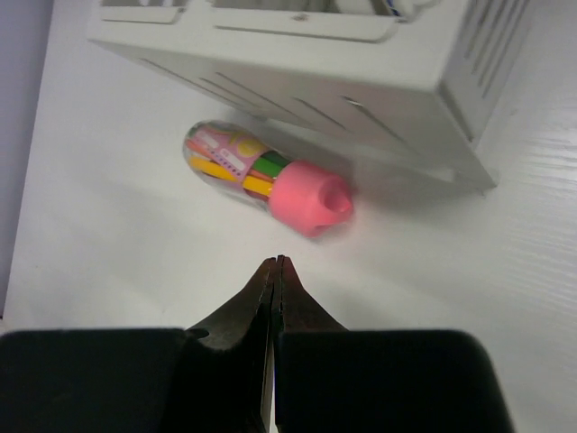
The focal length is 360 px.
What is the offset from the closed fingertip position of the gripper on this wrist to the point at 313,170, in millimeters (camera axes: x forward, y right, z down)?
(56, 18, -47)

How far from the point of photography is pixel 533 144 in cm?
17.1

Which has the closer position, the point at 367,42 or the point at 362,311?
the point at 367,42

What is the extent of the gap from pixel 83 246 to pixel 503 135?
471 millimetres

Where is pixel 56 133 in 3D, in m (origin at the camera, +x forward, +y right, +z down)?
(0.537, -0.356, -0.131)

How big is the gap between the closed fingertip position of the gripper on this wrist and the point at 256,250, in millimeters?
127

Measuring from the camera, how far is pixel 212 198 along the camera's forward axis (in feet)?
1.01

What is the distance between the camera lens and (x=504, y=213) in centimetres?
17.6

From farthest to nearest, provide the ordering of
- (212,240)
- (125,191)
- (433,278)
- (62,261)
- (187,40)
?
(62,261) → (125,191) → (212,240) → (433,278) → (187,40)

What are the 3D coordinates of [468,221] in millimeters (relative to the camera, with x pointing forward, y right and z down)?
(186, 93, 1)

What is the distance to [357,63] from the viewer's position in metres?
0.09

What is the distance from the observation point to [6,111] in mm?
567

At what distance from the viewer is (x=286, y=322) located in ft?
0.26

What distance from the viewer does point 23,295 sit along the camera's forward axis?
573 millimetres

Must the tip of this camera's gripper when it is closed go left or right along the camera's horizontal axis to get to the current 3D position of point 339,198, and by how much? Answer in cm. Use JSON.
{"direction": "right", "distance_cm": 3.4}

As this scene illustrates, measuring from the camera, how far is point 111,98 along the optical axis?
438 millimetres

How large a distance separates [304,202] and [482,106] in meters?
0.10

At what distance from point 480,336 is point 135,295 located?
0.32 m

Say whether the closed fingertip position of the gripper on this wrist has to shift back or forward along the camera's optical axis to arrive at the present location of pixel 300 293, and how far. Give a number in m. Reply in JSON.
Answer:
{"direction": "back", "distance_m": 0.047}

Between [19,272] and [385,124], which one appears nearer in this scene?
[385,124]

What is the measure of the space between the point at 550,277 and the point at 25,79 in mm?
735

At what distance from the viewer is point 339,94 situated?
107mm

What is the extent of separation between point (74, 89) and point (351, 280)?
1.653 ft

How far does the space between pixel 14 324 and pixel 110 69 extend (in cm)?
45.5

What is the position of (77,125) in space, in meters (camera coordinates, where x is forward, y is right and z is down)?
(0.493, -0.298, -0.130)

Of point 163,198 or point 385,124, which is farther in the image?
point 163,198

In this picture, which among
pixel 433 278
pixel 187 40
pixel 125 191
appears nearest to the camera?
pixel 187 40
